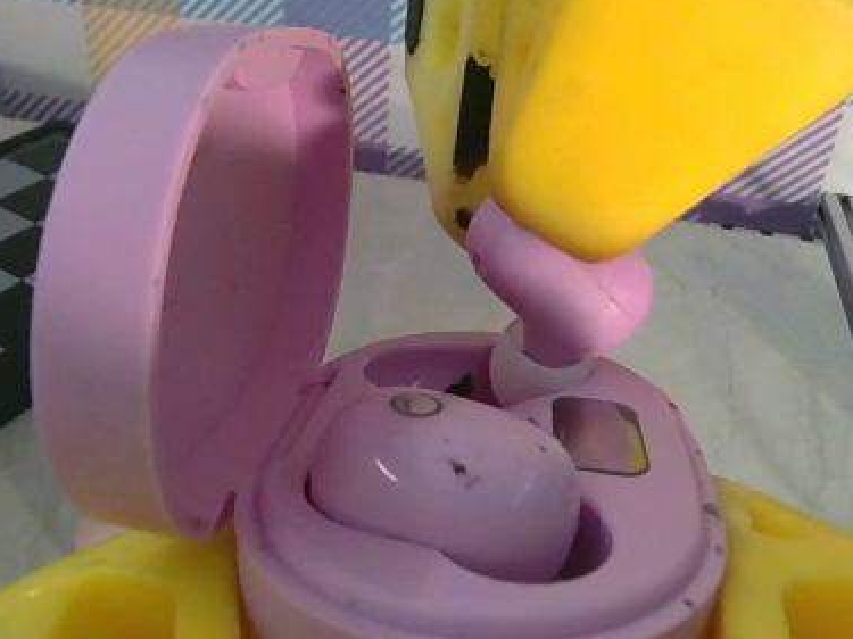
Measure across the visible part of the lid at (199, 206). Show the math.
Real size ≈ 3.6 cm
Edges: (147, 529), (228, 28)
Size in the image = √((228 - 147)² + (529 - 28)²) = 508 px
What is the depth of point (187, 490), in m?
0.065
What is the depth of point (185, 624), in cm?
6.1
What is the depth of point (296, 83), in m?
0.090
